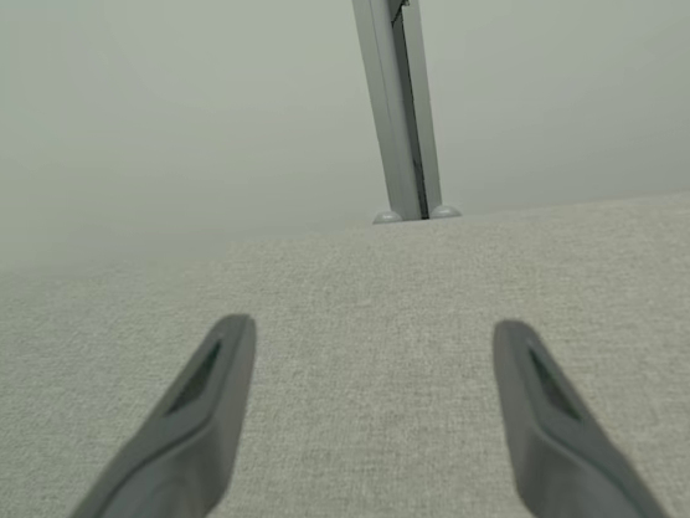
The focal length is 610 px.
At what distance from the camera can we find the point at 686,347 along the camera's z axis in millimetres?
247

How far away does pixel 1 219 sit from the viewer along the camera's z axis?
2.791ft

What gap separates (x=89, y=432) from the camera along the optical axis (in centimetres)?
27.8

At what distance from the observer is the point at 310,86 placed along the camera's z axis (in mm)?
682

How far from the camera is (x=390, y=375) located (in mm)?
268

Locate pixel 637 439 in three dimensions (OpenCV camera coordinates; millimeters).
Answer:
(106, 65, 210)

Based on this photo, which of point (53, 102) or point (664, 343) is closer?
point (664, 343)

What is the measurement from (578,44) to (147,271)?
46.7 cm

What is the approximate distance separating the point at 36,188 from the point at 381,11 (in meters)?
0.50

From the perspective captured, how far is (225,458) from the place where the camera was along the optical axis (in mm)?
84

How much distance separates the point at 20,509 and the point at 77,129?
0.61 metres

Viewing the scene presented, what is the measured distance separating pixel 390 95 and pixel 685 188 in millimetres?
340

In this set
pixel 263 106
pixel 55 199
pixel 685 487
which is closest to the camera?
pixel 685 487

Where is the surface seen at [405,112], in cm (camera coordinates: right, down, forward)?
(6.8, -16.5, 69.1)

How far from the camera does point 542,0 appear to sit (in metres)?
0.60

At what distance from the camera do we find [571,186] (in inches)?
26.63

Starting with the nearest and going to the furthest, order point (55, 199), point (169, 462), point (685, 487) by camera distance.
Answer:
point (169, 462) → point (685, 487) → point (55, 199)

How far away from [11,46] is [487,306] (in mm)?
676

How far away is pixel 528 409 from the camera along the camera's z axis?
0.271ft

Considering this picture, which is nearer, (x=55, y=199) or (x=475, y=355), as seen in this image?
(x=475, y=355)

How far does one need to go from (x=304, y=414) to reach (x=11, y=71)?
67.5 centimetres

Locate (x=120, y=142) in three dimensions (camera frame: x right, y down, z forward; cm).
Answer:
(-27.0, -14.1, 75.9)

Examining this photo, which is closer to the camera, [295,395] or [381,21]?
[295,395]
